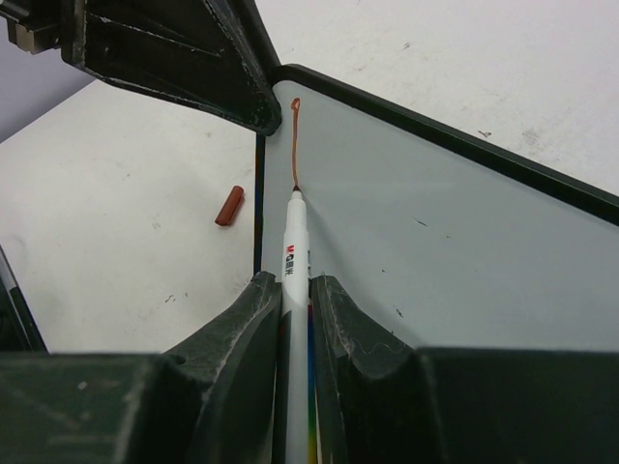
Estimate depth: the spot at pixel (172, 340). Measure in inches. 13.5 in
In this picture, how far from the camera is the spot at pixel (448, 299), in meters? 0.157 m
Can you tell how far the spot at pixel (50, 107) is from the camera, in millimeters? 568 mm
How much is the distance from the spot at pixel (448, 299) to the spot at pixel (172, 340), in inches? 10.1 in
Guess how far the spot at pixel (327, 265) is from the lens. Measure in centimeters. 19.3 cm
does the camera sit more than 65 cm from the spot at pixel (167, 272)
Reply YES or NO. NO
